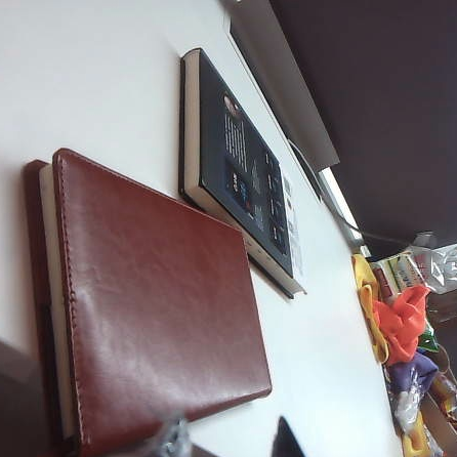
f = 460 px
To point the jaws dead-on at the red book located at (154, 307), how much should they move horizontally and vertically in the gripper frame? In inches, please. 2.4 left, 3.2 down
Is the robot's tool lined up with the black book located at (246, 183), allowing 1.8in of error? no
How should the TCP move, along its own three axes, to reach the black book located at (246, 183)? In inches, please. 0.9 left, 3.7 down, 14.9 forward
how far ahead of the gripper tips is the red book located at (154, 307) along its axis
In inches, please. 6.0
